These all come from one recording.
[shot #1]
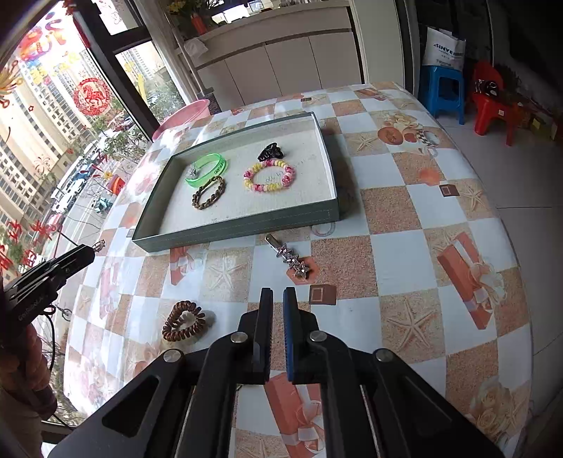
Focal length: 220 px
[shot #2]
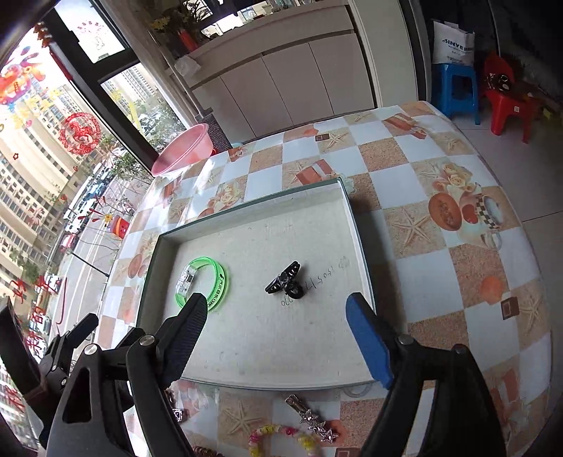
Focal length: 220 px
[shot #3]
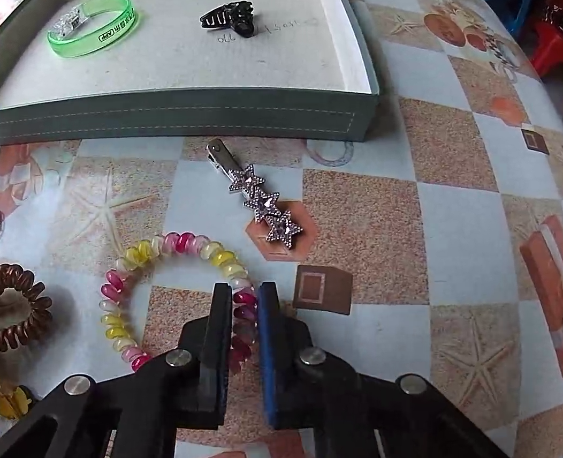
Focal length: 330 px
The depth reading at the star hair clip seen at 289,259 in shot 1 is 22 centimeters.
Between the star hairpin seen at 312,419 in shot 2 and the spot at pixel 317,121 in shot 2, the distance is 153 centimeters.
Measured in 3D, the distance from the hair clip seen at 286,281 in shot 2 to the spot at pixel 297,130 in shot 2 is 31 centimeters.
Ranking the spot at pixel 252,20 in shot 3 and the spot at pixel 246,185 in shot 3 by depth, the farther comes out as the spot at pixel 252,20 in shot 3.
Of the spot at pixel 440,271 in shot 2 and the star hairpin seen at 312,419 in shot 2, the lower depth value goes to the star hairpin seen at 312,419 in shot 2.
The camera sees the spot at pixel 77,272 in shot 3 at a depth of 13 centimeters.
